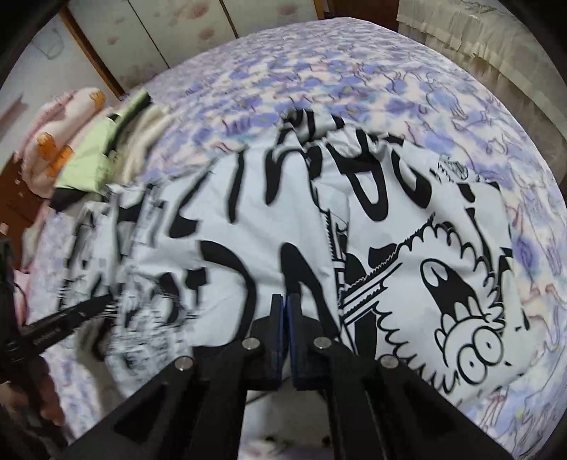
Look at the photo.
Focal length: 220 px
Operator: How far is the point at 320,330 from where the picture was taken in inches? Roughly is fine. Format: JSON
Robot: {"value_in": 4}
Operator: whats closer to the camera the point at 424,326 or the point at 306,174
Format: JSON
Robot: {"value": "point at 424,326"}
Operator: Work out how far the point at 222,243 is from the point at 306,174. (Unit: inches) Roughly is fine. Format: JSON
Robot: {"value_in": 3}
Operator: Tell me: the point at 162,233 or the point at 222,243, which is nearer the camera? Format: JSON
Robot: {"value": "point at 222,243"}
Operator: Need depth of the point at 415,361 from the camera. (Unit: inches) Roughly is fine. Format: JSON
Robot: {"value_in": 4}
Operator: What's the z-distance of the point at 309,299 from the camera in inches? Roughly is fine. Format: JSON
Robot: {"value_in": 6}
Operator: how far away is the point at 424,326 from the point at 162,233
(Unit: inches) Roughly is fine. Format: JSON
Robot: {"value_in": 9}
